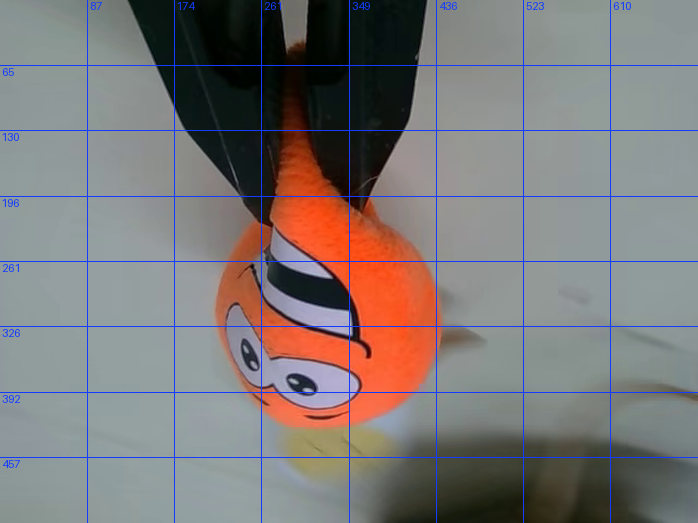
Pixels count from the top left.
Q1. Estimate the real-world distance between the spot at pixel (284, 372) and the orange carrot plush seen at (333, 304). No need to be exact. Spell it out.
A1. three centimetres

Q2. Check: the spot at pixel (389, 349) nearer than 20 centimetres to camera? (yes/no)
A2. yes

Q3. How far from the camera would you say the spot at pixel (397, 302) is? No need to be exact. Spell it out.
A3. nine centimetres

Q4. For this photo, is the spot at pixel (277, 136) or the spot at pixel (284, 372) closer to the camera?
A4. the spot at pixel (277, 136)

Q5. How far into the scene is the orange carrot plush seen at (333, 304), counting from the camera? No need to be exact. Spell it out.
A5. eight centimetres

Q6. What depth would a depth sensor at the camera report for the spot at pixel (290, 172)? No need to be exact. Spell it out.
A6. seven centimetres

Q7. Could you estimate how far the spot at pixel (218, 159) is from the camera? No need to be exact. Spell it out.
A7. seven centimetres

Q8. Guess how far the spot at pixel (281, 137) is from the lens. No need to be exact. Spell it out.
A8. seven centimetres

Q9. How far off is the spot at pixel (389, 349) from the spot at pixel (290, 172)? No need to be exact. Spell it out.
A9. four centimetres

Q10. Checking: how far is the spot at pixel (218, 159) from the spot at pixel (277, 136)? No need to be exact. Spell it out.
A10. one centimetre

